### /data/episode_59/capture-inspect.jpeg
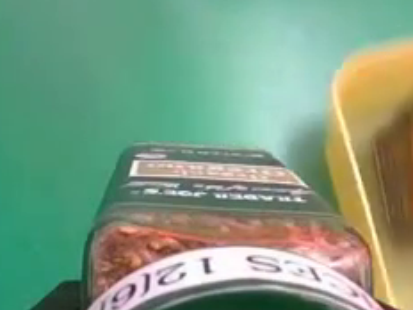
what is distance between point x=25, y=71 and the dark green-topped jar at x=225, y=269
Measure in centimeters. Around 27.1 cm, point to point.
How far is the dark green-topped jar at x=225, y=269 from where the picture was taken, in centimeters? Depth: 6.6 cm.
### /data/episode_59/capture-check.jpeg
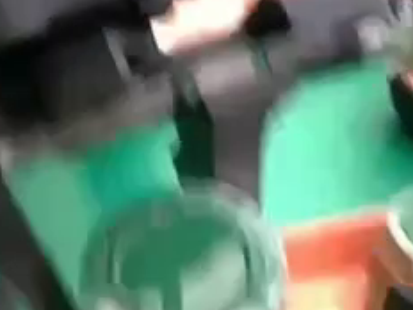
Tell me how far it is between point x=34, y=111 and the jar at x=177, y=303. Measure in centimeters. I'd say 6.9 cm.
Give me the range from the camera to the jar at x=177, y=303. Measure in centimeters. That's 12.2 cm.
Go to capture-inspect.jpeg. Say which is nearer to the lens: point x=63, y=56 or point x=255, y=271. Going with point x=255, y=271.
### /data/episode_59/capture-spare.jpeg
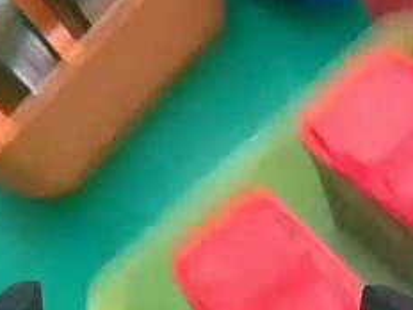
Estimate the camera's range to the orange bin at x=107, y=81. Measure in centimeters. The orange bin at x=107, y=81 sits about 31.5 cm away.
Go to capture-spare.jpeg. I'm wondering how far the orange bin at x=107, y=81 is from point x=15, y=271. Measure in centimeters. It comes to 13.2 cm.
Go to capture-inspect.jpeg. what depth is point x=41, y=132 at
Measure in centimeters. 30.3 cm, roughly.
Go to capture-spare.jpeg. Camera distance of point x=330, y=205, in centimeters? Approximately 26.6 cm.
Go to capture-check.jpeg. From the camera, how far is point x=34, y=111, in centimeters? That's 15.6 cm.
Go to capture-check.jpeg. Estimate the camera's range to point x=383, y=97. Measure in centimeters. Close to 51.5 cm.
